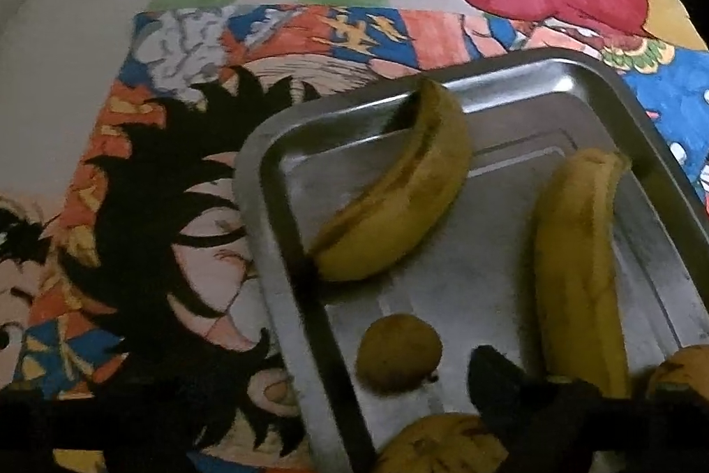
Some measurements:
Jaw opening for the small round brown fruit at (x=399, y=352)? Use centimeters.
3.1 cm
Camera distance of the shallow stainless-steel tray? Use centimeters.
21.2 cm
Who's closer to the camera, the small round brown fruit at (x=399, y=352) or the ribbed yellow-green fruit at (x=441, y=452)?
The ribbed yellow-green fruit
